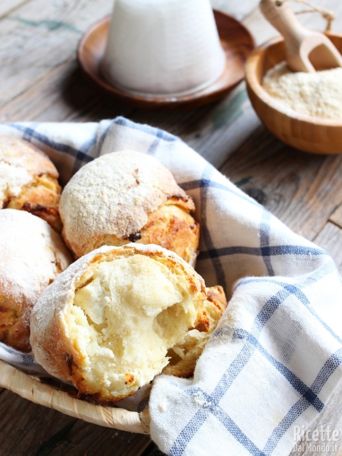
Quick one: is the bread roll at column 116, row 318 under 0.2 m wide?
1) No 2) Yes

2)

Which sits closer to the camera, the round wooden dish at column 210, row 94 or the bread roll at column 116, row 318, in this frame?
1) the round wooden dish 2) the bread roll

2)

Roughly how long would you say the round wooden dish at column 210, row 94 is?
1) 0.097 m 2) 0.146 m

2)

